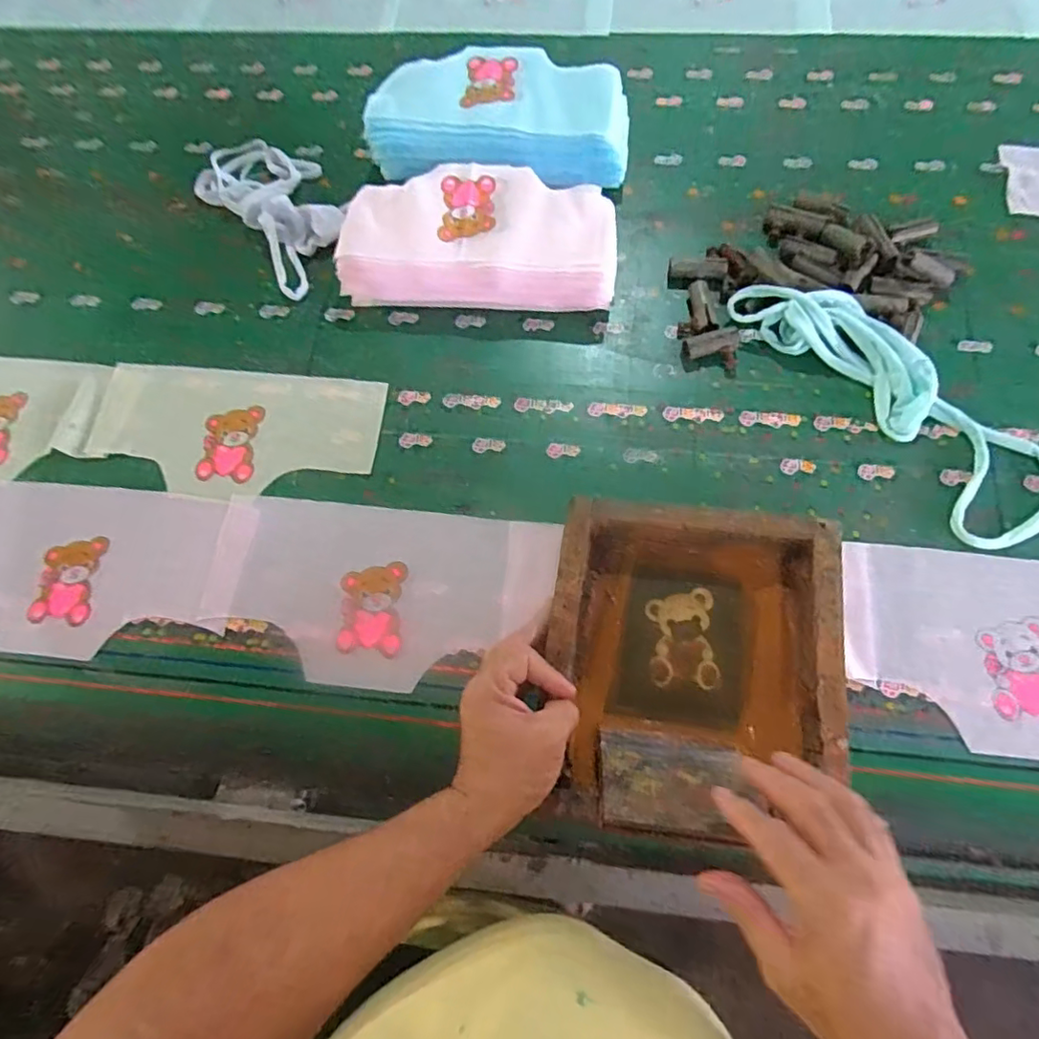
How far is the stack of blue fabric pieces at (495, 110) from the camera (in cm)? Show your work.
Opposite edges: (362, 112), (628, 122)
Real span ≈ 31.7 cm
Span in pixels = √((628 - 362)² + (122 - 112)²) = 266 px
Focal length ≈ 580 px
Depth = focal length · real span / span in pixels = 580 · 31.7 / 266 = 69.1 cm
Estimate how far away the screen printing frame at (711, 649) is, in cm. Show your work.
Opposite edges: (692, 508), (692, 838)
Real span ≈ 27.7 cm
Span in pixels = 838 - 508 = 330 px
Depth = focal length · real span / span in pixels = 580 · 27.7 / 330 = 48.7 cm
